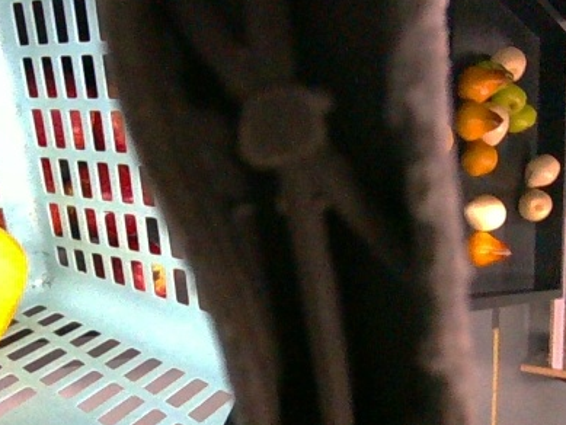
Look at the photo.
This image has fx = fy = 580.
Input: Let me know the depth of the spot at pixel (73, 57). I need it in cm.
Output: 29.5 centimetres
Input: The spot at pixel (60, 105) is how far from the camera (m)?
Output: 0.307 metres
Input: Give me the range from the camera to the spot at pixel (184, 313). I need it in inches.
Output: 12.0 inches
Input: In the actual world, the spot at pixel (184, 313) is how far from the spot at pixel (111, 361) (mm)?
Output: 46 millimetres
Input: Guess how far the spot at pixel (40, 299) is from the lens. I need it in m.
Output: 0.339 metres
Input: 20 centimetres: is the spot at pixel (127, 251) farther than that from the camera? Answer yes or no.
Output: Yes
